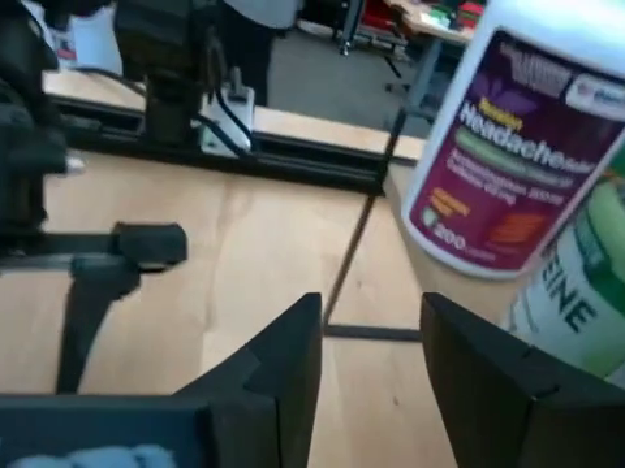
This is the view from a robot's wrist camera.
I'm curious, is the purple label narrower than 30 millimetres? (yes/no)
No
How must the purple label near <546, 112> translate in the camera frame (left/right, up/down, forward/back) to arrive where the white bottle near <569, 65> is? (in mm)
3 millimetres right; 12 millimetres up; 8 millimetres back
